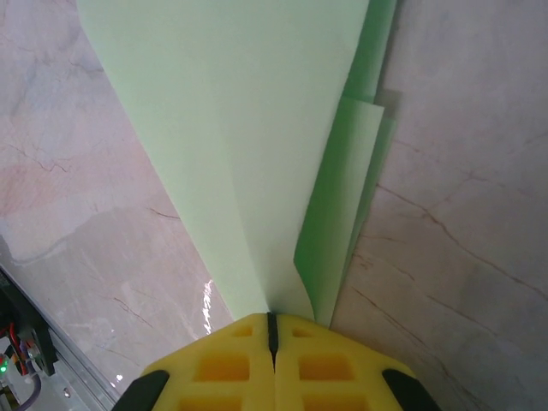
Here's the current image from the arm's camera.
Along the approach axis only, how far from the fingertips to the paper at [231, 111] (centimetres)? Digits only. 1.1
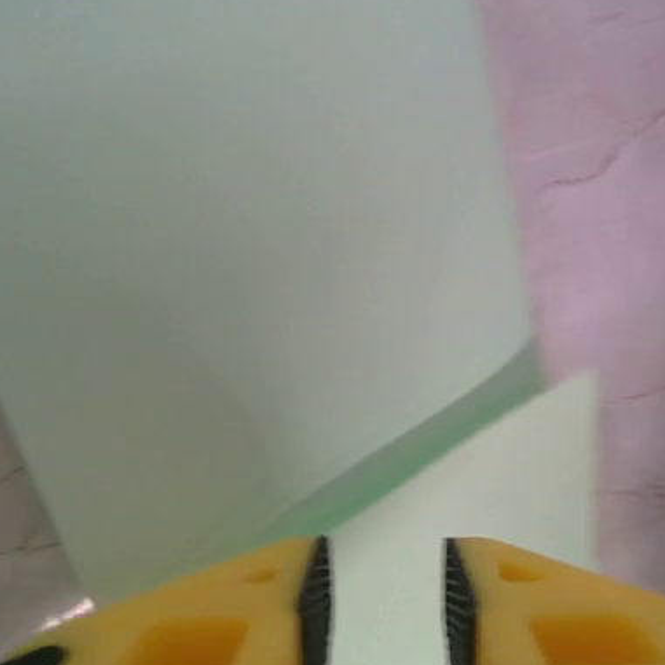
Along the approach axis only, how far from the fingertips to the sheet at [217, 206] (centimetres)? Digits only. 3.2
